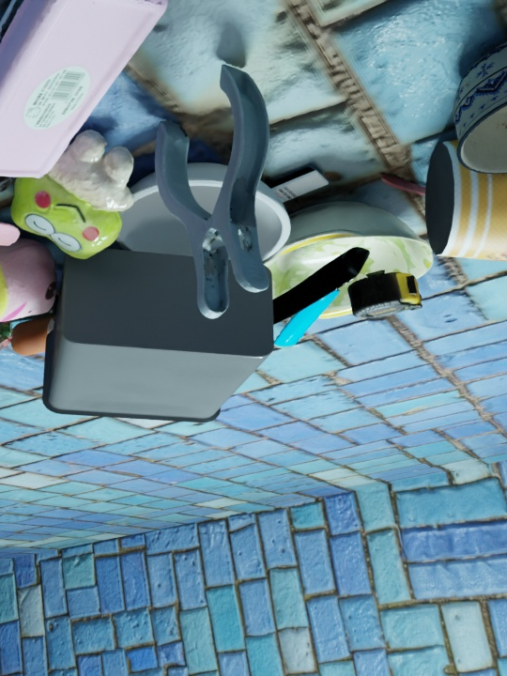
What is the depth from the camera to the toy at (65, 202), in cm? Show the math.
Opposite edges: (95, 131), (36, 235)
Real span parallel to the image plane ≈ 9.3 cm
Span in the image = sqrt((95 - 36)^2 + (235 - 131)^2) = 120 px
Focal length ≈ 860 px
Depth = focal length * real span / span in the image = 860 * 9.3 / 120 = 66.7 cm
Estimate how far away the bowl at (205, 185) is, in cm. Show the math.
Opposite edges: (120, 215), (290, 223)
Real span parallel to the image plane ≈ 14.4 cm
Span in the image = sqrt((290 - 120)^2 + (223 - 215)^2) = 170 px
Depth = focal length * real span / span in the image = 860 * 14.4 / 170 = 72.8 cm
